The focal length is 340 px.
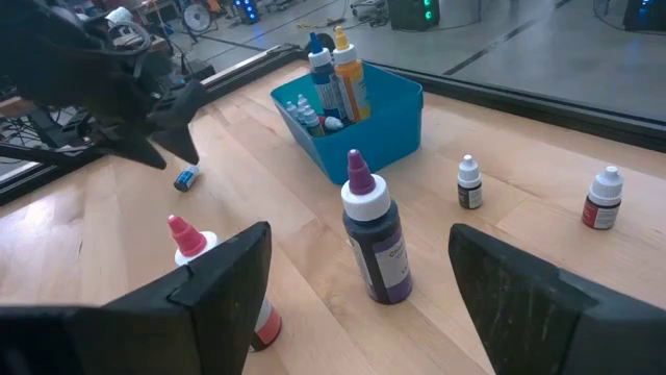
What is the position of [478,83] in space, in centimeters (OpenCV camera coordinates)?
(17.8, -12.7, 41.2)

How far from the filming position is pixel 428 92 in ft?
1.535

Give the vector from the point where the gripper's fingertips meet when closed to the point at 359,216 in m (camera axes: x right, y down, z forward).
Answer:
(0.005, -0.002, 0.083)

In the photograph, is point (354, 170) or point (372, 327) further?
point (372, 327)

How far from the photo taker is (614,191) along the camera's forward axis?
218 millimetres

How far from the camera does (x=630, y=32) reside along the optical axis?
80.78 inches

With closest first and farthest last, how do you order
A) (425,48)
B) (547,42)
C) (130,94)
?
(130,94), (547,42), (425,48)

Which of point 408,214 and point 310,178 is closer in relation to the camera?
point 408,214

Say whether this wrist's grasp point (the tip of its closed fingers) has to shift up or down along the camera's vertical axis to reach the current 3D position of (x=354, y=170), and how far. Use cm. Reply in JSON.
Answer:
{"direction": "up", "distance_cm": 2.8}

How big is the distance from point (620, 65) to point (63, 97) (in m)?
2.445

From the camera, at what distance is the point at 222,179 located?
44.3 centimetres

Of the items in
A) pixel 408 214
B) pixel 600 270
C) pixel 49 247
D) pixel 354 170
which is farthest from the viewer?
pixel 49 247

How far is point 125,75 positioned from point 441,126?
34.0cm

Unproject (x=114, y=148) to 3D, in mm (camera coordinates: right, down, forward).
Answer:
(-249, -44, 380)

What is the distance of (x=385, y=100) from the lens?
1.386ft

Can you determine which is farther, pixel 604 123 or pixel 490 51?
pixel 490 51

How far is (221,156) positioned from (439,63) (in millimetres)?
2393

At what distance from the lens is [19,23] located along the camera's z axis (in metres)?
0.226

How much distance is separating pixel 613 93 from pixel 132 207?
6.917ft

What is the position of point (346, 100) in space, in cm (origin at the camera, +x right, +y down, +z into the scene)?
(1.7, -11.2, 43.5)

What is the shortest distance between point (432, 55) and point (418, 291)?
2745mm

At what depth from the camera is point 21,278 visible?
0.396m

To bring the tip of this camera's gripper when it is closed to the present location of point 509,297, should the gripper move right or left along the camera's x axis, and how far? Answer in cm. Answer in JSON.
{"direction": "right", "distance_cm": 2.9}

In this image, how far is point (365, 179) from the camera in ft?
0.611

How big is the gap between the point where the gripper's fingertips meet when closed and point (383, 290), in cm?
13.0

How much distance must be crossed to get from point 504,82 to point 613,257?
2108mm

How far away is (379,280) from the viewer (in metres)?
0.221
